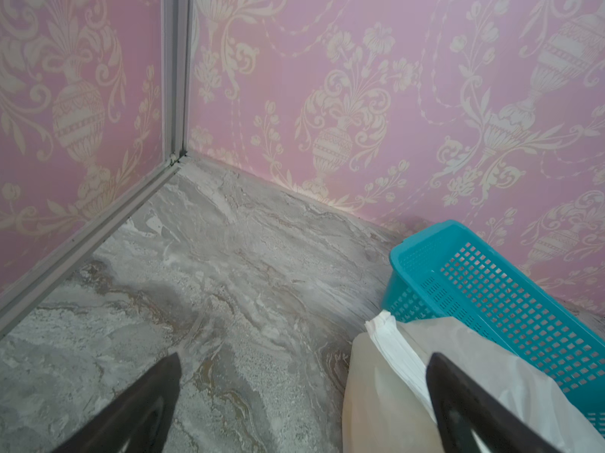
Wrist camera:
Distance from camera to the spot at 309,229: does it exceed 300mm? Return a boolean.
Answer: True
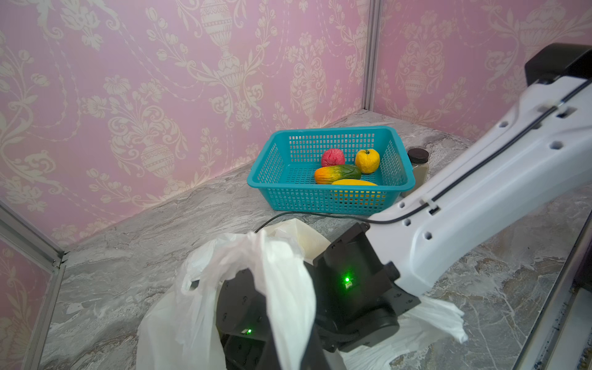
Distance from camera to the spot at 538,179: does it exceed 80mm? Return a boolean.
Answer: True
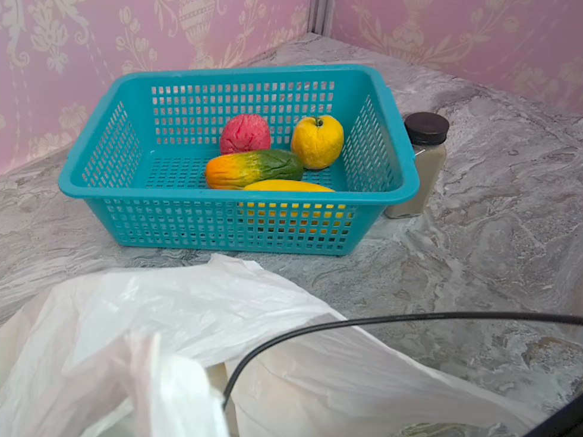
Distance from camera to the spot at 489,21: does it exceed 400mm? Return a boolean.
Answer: True
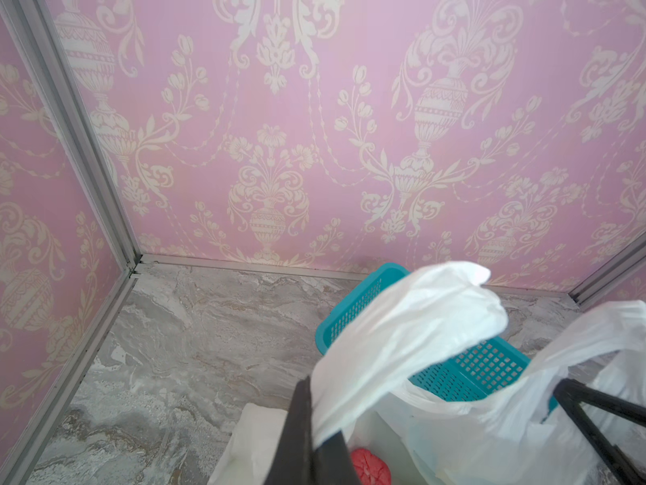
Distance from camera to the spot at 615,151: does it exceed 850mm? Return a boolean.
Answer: False
